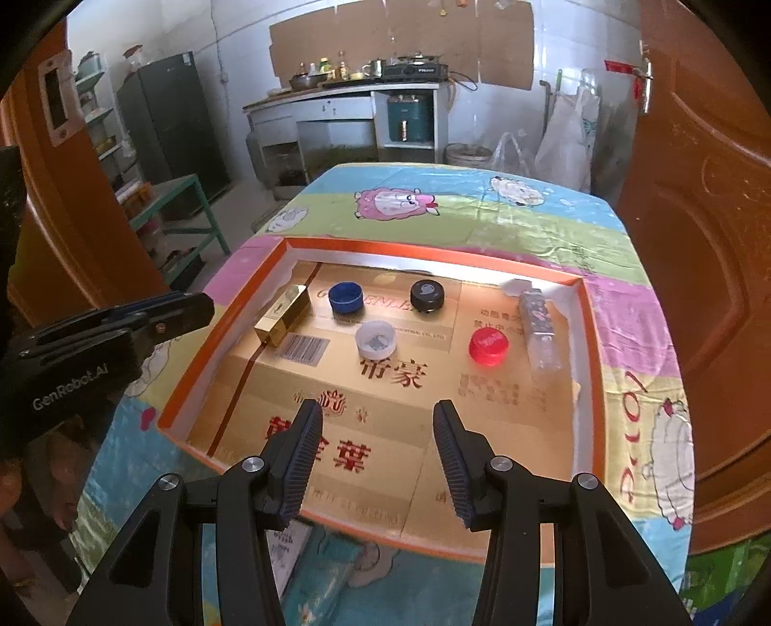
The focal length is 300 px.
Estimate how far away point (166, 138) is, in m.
1.486
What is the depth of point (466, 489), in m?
0.072
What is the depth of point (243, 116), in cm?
184.8
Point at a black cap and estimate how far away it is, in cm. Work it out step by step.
Location: (427, 294)
Edges: (410, 296), (444, 296)
Apparent span = 444 - 410 = 34 px
Actual span ~ 2.9 cm
Distance from the camera = focal length * actual span / apparent span = 300 * 2.9 / 34 = 25.6 cm
